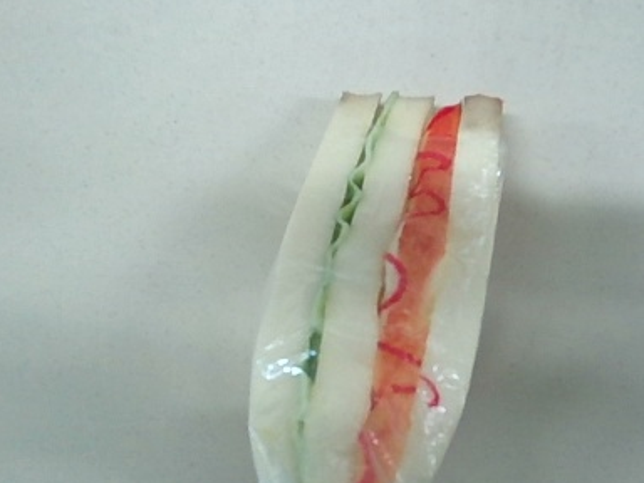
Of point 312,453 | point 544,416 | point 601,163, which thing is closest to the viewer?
point 312,453

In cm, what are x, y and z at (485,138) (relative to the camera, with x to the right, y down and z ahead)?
(4.2, -2.6, 16.5)

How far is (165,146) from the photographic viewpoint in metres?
0.218

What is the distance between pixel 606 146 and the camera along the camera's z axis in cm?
19.8

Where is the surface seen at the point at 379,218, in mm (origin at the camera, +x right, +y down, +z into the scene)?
(13, -5, 147)

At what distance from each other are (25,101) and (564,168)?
6.74 inches

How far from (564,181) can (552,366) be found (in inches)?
2.51

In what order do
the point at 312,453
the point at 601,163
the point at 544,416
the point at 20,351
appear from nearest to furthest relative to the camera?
the point at 312,453 → the point at 601,163 → the point at 544,416 → the point at 20,351

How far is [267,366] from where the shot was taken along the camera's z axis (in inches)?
5.23

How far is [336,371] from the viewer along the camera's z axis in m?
0.128

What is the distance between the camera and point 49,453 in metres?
0.250

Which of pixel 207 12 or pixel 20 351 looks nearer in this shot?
pixel 207 12

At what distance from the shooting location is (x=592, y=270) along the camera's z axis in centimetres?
20.7

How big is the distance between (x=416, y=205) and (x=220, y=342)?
0.109 m

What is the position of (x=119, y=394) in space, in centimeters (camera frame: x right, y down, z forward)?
(-7.3, 5.6, 24.0)

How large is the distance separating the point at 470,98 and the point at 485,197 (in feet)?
0.189

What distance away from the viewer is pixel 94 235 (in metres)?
0.228

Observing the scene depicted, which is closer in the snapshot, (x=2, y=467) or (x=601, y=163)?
(x=601, y=163)

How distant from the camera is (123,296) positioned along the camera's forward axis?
0.231 metres

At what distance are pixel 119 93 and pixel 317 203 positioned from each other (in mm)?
96

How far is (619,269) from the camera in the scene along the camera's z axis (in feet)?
0.674

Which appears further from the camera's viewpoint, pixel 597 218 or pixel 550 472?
pixel 550 472

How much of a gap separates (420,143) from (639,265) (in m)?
0.095
